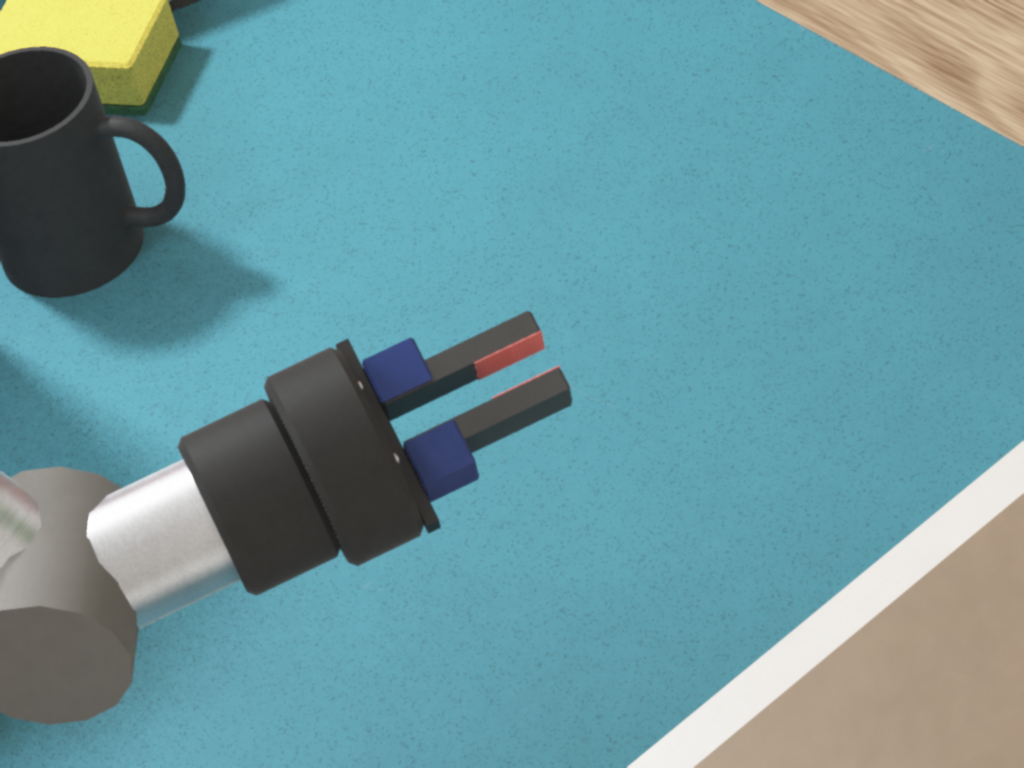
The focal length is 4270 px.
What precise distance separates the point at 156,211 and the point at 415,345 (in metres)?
0.375

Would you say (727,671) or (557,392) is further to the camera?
(727,671)

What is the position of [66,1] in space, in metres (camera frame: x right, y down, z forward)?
(-0.229, -0.197, 2.197)

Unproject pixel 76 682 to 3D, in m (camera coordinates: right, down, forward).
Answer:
(-0.173, 0.118, 1.695)

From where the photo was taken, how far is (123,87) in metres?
2.162

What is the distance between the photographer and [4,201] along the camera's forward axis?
2.046 metres

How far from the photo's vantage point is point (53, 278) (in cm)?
207.7

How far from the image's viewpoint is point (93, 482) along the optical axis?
1.717 m

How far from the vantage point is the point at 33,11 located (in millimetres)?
2196

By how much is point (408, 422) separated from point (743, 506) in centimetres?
17.4

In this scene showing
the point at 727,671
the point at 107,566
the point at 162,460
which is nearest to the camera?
the point at 107,566

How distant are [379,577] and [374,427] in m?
0.235

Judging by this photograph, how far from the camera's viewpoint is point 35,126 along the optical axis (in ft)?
6.888

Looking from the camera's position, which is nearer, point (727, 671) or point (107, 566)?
point (107, 566)

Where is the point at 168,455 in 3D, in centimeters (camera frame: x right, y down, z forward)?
(-16.0, 3.3, 199.2)

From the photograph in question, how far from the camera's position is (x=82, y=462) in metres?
2.000

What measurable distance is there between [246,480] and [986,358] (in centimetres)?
40.7

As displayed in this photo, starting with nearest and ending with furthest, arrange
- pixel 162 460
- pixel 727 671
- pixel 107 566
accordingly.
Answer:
pixel 107 566, pixel 727 671, pixel 162 460

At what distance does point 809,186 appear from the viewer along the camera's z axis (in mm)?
2041

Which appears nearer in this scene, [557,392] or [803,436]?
[557,392]

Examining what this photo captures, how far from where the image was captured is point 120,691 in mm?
1698

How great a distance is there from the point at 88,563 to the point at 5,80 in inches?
17.87

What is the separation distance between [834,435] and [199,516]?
35.2 centimetres
